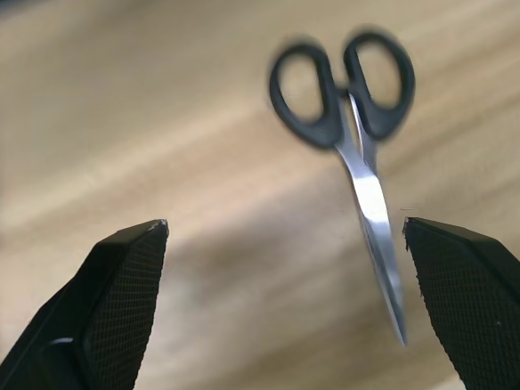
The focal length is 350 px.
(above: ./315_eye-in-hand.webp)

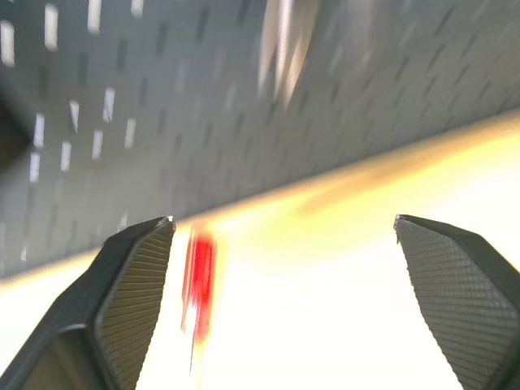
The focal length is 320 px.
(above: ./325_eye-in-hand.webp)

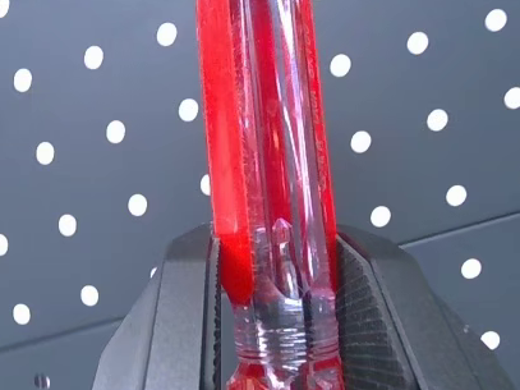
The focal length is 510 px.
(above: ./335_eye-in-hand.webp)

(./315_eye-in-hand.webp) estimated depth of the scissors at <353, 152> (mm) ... 159
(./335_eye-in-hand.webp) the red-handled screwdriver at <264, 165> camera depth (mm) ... 91
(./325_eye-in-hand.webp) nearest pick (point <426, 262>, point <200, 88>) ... point <426, 262>
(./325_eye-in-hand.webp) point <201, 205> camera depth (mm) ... 287
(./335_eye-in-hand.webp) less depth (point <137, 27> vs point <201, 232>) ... point <201, 232>
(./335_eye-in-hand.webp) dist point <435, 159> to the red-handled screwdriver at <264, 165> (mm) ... 82
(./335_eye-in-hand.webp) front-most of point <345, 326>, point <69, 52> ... point <345, 326>
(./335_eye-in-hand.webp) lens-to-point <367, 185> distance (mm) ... 155
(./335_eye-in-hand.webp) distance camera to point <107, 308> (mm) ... 160
